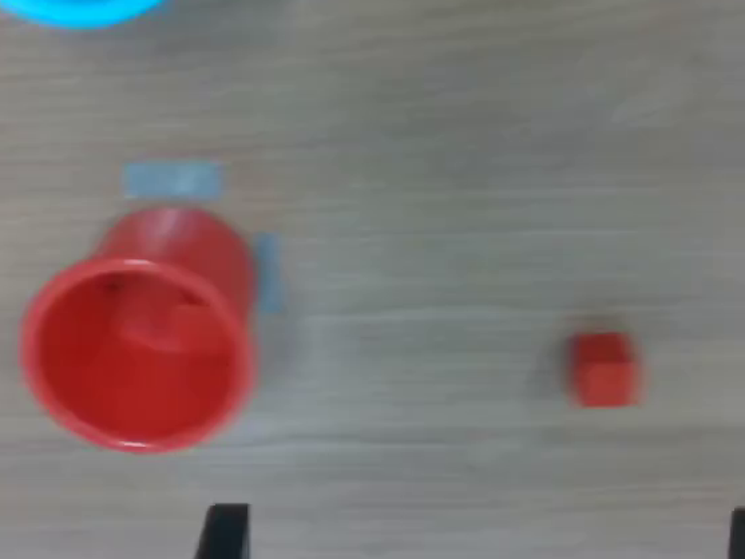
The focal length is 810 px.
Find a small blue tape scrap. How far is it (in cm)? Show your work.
Pixel: (190, 181)
Opposite edges: (122, 181), (222, 181)
Span in pixels = 222 - 122 = 100 px
Physical span ≈ 4.6 cm
Distance from the camera = focal length × physical span / span in pixels = 810 × 4.6 / 100 = 37.3 cm
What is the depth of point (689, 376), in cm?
41.0
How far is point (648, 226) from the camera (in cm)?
37.4
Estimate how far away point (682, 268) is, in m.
0.383
